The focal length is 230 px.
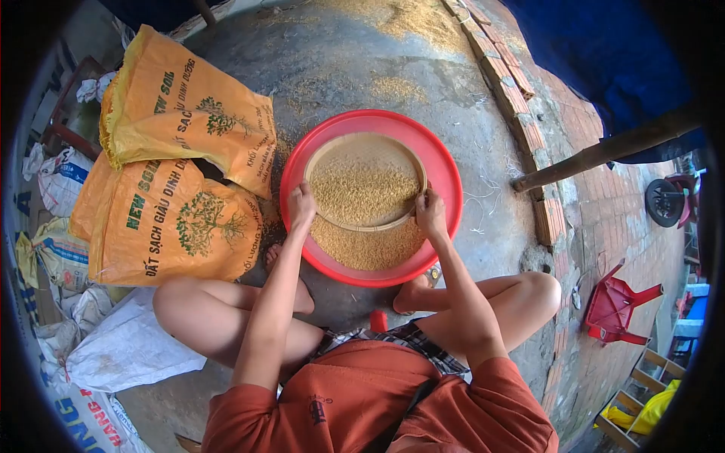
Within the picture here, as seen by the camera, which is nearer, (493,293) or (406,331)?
(493,293)

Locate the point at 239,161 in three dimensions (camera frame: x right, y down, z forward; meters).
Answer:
(-0.352, -0.185, 0.591)

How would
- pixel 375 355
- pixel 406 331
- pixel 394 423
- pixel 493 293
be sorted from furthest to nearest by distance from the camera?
pixel 406 331 > pixel 493 293 > pixel 375 355 > pixel 394 423

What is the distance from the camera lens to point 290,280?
0.391 metres

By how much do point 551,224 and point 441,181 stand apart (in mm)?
479

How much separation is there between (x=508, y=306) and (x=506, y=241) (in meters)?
0.450

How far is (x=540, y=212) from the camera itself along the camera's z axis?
2.191 feet

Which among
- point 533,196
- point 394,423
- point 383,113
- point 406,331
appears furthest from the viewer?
point 533,196

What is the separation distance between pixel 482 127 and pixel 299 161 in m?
0.695

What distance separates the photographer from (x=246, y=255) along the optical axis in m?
0.591

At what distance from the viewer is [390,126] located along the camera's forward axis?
0.607m

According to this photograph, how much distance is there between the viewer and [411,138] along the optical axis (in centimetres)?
64.1

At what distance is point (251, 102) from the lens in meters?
0.627

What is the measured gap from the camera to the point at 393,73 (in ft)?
2.524

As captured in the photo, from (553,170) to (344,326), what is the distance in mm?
794

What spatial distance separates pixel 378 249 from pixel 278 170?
40.6cm

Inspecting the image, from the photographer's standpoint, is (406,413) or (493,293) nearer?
(406,413)

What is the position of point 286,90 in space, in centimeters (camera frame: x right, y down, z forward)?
(-27.8, -50.8, 73.7)

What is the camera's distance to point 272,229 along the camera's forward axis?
2.259ft

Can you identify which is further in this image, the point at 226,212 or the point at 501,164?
the point at 501,164

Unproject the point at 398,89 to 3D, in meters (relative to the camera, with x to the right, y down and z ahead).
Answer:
(0.144, -0.509, 0.757)

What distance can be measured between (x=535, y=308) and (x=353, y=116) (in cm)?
63.1

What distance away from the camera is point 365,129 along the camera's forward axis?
59.7cm
